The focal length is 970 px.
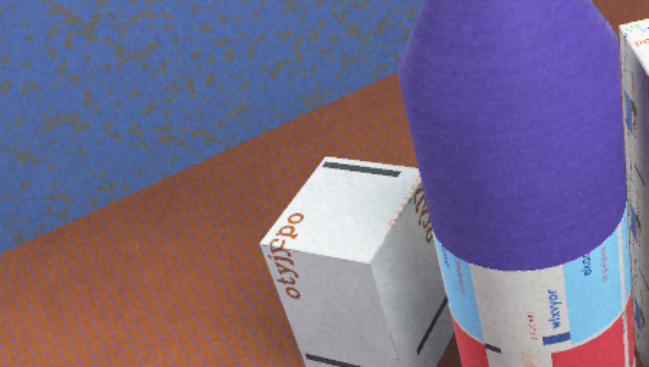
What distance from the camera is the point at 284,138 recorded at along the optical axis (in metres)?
0.805

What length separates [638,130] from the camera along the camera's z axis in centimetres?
42.9

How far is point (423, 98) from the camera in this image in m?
0.371

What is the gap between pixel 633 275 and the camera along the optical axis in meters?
0.510

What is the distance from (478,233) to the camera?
395 mm

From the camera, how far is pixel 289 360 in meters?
0.606

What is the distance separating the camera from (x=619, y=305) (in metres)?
0.431

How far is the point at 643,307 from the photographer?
0.500 metres
